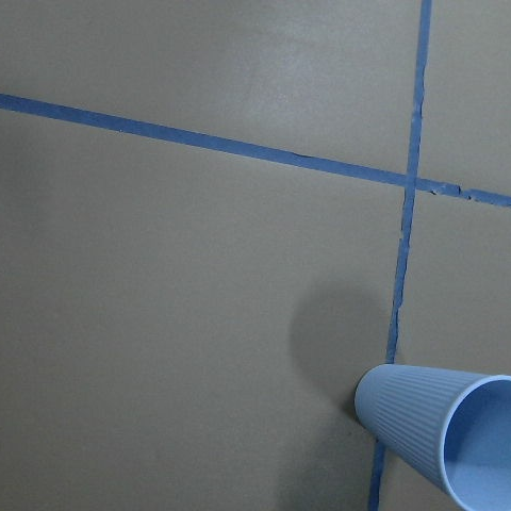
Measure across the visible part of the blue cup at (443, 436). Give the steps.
Physical size ≈ 7.1 cm
Opposite edges: (439, 487), (450, 371)
Size in the image = √((450 − 439)² + (487 − 371)²) = 117 px
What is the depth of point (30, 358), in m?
0.328
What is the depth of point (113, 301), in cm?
34.1
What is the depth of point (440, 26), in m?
0.407
